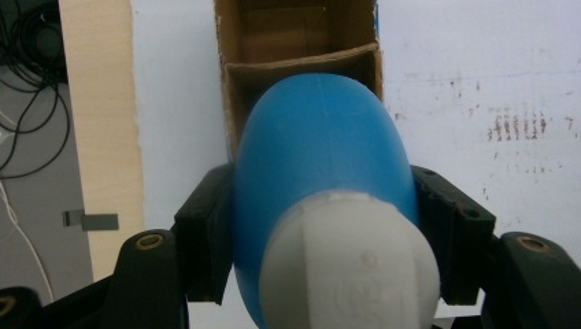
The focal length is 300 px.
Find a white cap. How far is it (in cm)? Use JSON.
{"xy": [350, 266], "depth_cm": 5.3}
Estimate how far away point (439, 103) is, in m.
0.351
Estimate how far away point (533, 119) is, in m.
0.356
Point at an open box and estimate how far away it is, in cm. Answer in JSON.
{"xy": [239, 76], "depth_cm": 19.9}
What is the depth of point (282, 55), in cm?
34.2
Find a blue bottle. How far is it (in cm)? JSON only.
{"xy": [322, 150], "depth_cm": 7.6}
